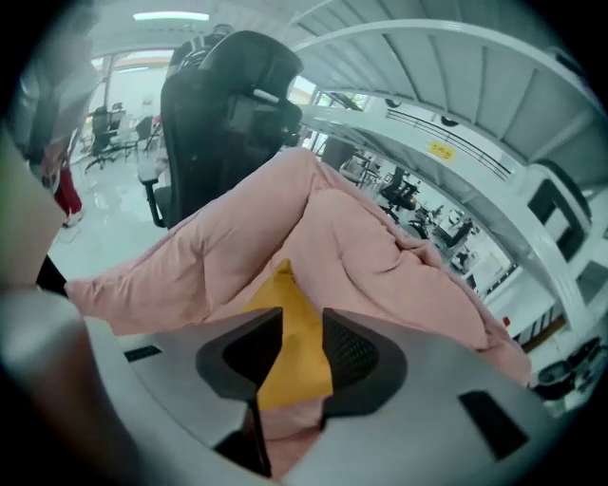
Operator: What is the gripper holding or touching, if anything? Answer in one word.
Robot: Fabric
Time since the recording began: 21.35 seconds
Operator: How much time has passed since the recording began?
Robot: 21.35 seconds have passed since the recording began.
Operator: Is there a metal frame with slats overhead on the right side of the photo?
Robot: Yes, a pale metal frame with slats is overhead on the right.
Operator: whats closer to the camera pixel x=199, y=234 or pixel x=365, y=279
Robot: Pixel x=365, y=279.
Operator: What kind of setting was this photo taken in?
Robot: It was taken in a bright indoor room that looks like an office or workshop.
